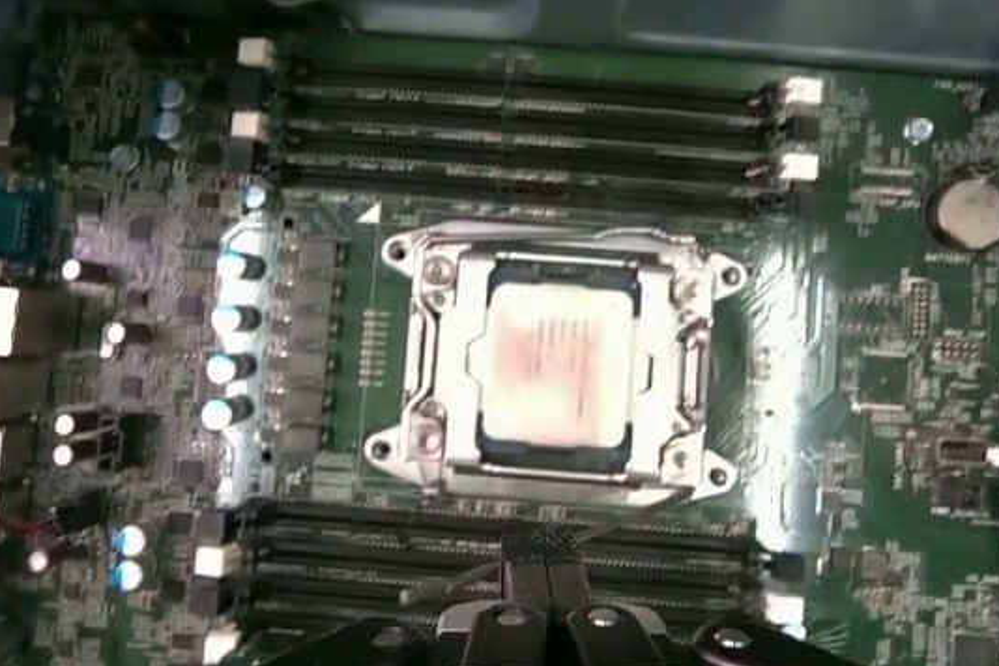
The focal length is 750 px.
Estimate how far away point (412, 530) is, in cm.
20.5
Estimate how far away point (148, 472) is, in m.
0.21
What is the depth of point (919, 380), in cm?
20.8
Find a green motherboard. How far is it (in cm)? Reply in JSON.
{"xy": [878, 326], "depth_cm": 20.9}
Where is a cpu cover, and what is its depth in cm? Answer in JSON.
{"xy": [549, 251], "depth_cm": 20.8}
